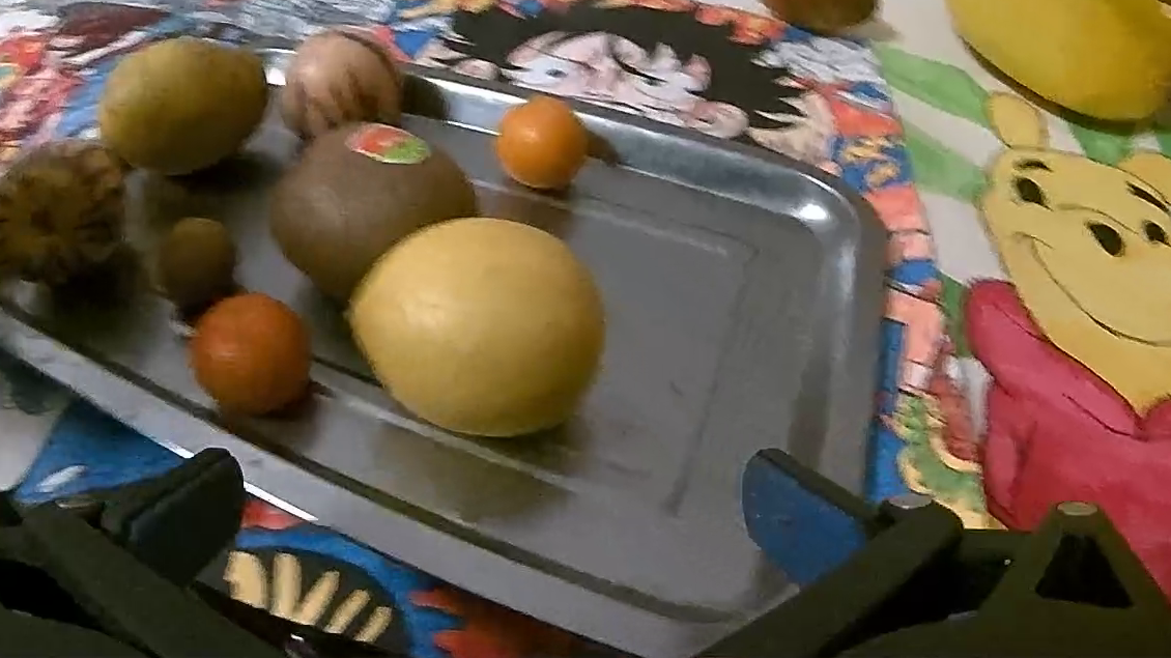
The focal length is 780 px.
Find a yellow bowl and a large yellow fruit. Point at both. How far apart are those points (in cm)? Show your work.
Yellow bowl: at (1108, 49), depth ~ 30.1 cm
Large yellow fruit: at (481, 320), depth ~ 18.0 cm
Gap in the image plane ~ 35.1 cm
Depth gap = 30.1 - 18.0 = 12.1 cm
Total distance = sqrt(gap in the image plane**2 + depth gap**2) = sqrt(35.1**2 + 12.1**2) = 37.1 cm
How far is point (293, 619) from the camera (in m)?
0.17
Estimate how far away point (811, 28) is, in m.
0.40
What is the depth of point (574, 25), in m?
0.39
